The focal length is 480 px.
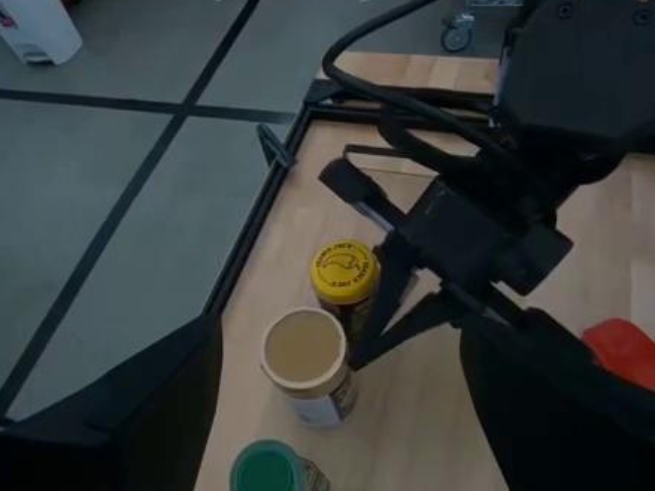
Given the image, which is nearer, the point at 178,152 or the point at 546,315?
the point at 546,315

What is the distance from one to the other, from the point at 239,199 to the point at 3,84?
5.716ft

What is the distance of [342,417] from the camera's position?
379 millimetres

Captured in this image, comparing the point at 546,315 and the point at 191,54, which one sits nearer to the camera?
the point at 546,315

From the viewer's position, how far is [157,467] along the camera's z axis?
0.069m

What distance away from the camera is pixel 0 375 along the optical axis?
4.890ft

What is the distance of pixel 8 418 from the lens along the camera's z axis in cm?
140.4

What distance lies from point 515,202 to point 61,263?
6.074 feet

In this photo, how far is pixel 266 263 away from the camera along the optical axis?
67.2 cm

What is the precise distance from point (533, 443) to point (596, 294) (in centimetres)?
58.0

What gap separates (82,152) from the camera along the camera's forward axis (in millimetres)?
2106

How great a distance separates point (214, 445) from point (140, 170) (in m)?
1.679

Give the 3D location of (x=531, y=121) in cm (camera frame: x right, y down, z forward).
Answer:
(8.3, -5.0, 20.2)

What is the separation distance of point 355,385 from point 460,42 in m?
2.135

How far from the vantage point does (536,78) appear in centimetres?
20.3

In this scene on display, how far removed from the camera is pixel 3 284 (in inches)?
67.49

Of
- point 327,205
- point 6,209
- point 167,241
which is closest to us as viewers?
point 327,205

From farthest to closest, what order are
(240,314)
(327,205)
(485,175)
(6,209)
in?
1. (6,209)
2. (327,205)
3. (240,314)
4. (485,175)

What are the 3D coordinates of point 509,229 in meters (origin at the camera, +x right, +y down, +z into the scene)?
(0.081, -0.007, 0.221)

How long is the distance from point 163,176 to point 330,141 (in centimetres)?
134.0

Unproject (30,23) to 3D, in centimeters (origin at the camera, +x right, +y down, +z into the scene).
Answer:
(-151.5, -113.5, 237.9)

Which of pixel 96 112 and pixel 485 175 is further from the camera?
pixel 96 112

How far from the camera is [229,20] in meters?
2.600
